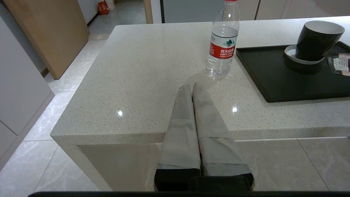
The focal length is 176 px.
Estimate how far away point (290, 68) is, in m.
0.494
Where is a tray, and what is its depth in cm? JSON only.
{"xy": [273, 81], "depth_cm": 45.5}
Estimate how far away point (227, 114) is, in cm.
38.7
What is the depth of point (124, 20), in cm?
369.5
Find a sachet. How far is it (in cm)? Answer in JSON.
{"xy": [342, 63], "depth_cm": 48.6}
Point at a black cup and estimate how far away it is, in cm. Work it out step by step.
Pixel: (317, 38)
Edge pixels: (311, 61), (326, 21)
Apparent size = sqrt((326 - 311)^2 + (61 - 21)^2) = 43 px
Physical size: about 11.1 cm
Distance from the camera = focal length * physical size / apparent size = 176 * 11.1 / 43 = 45.4 cm
